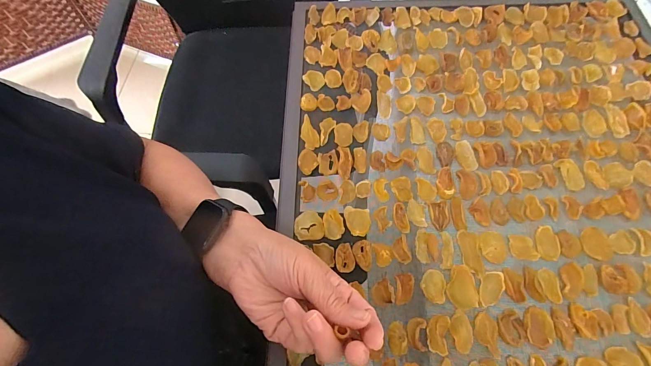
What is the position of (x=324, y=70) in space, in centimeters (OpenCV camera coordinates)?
(-0.1, -15.0, 43.4)

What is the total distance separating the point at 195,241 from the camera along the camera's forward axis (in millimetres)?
285

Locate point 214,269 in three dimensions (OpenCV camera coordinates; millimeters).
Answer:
(-93, 73, 273)

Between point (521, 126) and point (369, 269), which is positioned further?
point (521, 126)

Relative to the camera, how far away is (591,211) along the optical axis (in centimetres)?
34.2

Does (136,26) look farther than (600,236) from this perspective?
Yes

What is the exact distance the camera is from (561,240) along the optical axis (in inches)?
13.07

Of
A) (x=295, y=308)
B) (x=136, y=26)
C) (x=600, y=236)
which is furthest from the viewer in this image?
(x=136, y=26)

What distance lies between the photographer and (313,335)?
217 millimetres

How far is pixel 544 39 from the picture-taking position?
44.2 centimetres

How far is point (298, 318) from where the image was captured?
0.722 ft

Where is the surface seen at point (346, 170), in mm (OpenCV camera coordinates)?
(23, -14, 365)

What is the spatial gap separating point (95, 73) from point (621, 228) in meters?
0.825

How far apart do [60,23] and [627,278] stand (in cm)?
183.2

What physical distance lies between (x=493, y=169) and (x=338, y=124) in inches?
7.37

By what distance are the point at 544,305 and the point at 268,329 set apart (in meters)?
0.255

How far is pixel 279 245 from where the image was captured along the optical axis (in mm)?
260

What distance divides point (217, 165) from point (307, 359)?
32.9 cm

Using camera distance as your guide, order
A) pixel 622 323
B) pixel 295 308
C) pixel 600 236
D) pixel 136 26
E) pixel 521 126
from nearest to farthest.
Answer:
pixel 295 308
pixel 622 323
pixel 600 236
pixel 521 126
pixel 136 26

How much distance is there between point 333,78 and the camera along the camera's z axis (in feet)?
1.380

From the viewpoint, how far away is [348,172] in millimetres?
366

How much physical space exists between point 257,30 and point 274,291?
2.808 ft
